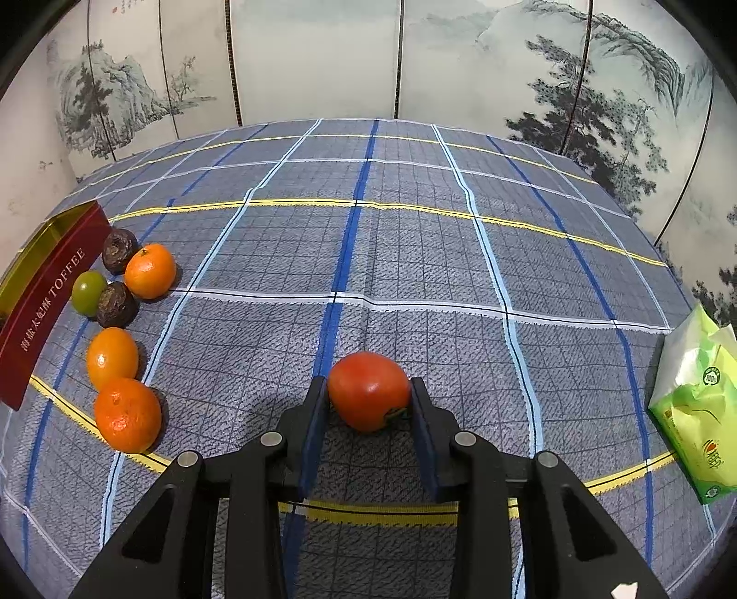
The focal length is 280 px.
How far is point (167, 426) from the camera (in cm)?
10.9
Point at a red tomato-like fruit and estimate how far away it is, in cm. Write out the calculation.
Position in the image: (367, 385)
Edge pixels: (338, 412), (397, 364)
Size in the image = √((397 − 338)² + (412 − 364)²) = 76 px
Physical size ≈ 2.9 cm
Depth = focal length × physical size / size in the image = 280 × 2.9 / 76 = 10.7 cm
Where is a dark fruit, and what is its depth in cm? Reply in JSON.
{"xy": [126, 246], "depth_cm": 17.2}
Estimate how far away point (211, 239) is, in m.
0.201
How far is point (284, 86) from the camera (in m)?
0.613
